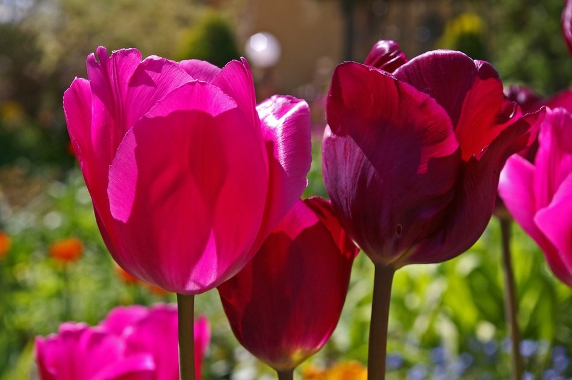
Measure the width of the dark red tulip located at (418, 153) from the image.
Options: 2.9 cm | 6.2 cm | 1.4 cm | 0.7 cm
6.2 cm

